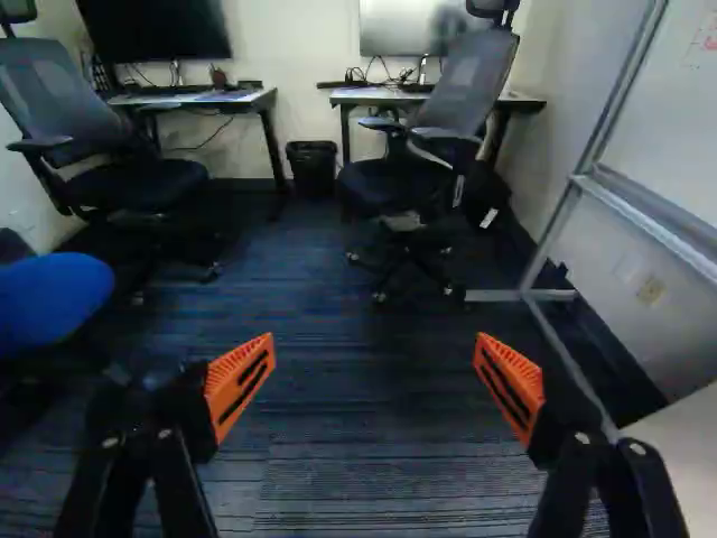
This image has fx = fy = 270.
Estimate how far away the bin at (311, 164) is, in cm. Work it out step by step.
Physical size ≈ 43.1 cm
Opposite edges: (311, 140), (311, 198)
Size in the image = 198 − 140 = 58 px
Depth = focal length × physical size / size in the image = 270 × 43.1 / 58 = 200.6 cm
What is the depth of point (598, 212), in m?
1.164
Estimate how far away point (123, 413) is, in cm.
88.7
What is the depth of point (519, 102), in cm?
149.9
